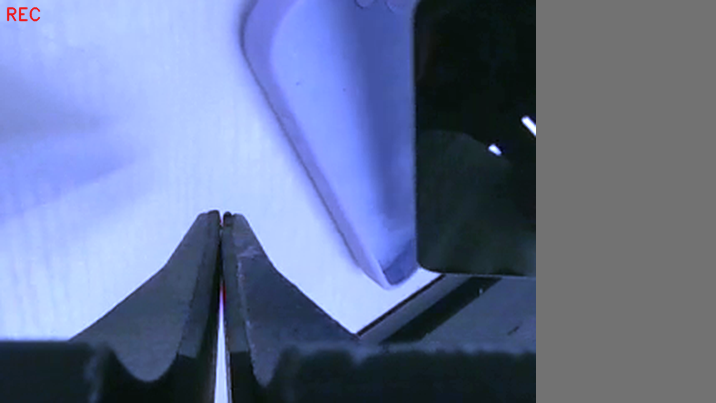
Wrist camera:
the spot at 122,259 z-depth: 172 millimeters
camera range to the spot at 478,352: 35 millimeters
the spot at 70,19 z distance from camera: 128 millimeters
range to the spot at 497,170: 195 millimeters
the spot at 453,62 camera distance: 165 millimeters
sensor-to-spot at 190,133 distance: 166 millimeters
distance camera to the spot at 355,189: 231 millimeters
